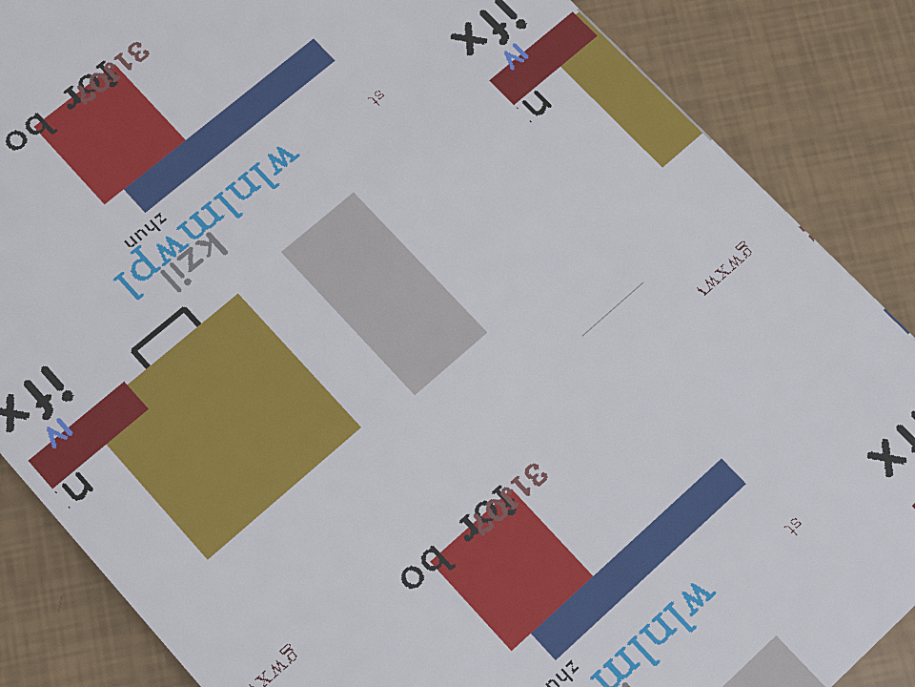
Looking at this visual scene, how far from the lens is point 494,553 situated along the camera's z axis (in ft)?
1.33

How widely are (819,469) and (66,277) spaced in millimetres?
174

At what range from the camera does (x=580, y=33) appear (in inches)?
17.47

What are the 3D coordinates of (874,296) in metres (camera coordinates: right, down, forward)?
(0.098, -0.011, 0.440)

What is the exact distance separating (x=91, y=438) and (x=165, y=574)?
0.04 metres

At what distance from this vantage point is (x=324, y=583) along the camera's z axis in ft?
1.32

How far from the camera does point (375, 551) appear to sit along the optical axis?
405mm

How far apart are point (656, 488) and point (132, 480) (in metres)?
0.12

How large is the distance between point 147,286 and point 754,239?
0.14m

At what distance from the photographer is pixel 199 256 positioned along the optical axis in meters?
0.42

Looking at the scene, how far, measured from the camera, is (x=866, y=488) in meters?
0.41

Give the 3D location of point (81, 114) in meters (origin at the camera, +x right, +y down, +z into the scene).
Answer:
(-0.088, -0.053, 0.435)

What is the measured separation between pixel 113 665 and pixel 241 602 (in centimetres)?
3.4

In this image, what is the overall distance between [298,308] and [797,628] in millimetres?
131

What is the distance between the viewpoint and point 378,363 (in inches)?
16.46

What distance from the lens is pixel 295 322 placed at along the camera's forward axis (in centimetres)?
42.0

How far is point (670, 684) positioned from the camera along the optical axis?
0.40 metres

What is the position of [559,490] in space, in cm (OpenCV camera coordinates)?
(2.2, 3.2, 41.0)
